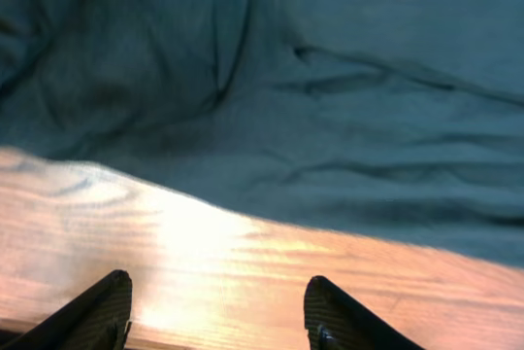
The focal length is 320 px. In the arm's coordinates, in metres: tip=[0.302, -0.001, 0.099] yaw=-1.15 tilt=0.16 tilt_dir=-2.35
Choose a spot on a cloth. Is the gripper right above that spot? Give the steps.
Cloth: pixel (328, 113)
Spot straight below the gripper: (208, 124)
Gap right in the image ≈ 0.073 m
Gap up in the image ≈ 0.006 m
Image right, in the arm's axes = (cos(yaw), sin(yaw)) = (cos(-1.15), sin(-1.15)) = (0.408, -0.913)
Image up, in the arm's axes = (-sin(yaw), cos(yaw)) = (0.913, 0.408)
Move = gap right · image right + gap up · image up = 0.073 · (0.408, -0.913) + 0.006 · (0.913, 0.408) = (0.035, -0.064) m
New position = tip + move = (0.302, -0.001) + (0.035, -0.064) = (0.337, -0.065) m
Distance to move = √(0.035² + (-0.064)²) = 0.073 m
Lined up (within 0.02 m)? 0.073 ≥ 0.02, so no
